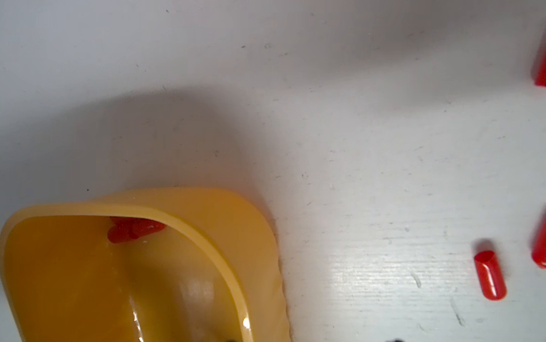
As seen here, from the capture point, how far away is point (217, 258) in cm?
14.4

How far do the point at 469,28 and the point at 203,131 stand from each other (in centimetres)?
15.4

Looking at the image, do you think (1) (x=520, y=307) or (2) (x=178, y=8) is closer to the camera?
(1) (x=520, y=307)

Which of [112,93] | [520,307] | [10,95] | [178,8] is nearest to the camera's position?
[520,307]

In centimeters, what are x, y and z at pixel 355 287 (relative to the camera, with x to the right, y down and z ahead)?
(5.1, 6.6, 19.1)

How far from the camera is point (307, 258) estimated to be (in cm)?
19.9

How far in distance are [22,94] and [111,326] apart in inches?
6.89

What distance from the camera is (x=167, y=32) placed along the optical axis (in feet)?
0.66

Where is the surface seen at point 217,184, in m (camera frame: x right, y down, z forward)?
(-0.034, 0.008, 0.212)

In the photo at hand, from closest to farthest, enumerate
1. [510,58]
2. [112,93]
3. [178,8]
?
[510,58] → [178,8] → [112,93]

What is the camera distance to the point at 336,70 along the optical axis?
166 mm

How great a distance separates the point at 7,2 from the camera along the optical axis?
0.809 ft

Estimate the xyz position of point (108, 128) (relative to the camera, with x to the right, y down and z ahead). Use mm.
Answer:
(-112, -27, 237)

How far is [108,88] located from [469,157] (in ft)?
0.74

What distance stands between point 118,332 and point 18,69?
0.20 meters

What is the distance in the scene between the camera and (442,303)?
0.17 m

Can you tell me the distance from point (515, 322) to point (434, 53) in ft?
0.46

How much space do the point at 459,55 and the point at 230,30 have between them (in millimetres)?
121

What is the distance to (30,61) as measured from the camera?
252 mm

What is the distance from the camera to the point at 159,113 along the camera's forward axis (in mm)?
217

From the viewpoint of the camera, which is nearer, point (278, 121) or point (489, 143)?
point (489, 143)

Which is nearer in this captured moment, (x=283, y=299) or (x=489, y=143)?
(x=489, y=143)

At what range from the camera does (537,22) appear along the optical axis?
0.13 meters
